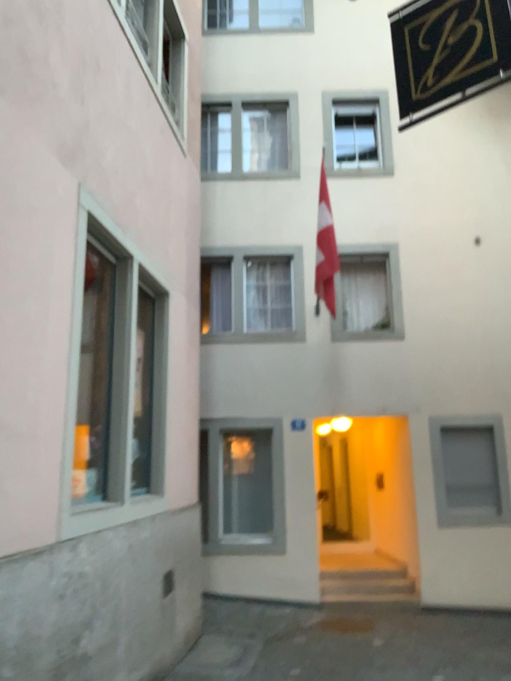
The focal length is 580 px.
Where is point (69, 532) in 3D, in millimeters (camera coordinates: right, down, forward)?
(-1135, 1219, 3527)

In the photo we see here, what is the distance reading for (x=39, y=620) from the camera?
10.1ft

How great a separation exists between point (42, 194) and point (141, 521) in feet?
9.12

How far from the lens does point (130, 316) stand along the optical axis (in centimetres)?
481

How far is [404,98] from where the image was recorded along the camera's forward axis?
246 centimetres

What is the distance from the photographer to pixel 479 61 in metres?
2.26

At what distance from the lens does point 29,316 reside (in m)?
3.16

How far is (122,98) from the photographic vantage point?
4988 mm

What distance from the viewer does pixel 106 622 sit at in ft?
13.0

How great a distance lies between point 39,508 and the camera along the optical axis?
3.19m

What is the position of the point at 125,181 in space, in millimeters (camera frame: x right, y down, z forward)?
(-1106, -1303, 4922)

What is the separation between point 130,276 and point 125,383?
91cm

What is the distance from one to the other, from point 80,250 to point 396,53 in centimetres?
228

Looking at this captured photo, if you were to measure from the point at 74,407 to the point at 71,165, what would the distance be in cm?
182

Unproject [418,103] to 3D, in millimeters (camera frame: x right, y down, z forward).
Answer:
(695, -976, 2447)

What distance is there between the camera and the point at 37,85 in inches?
131
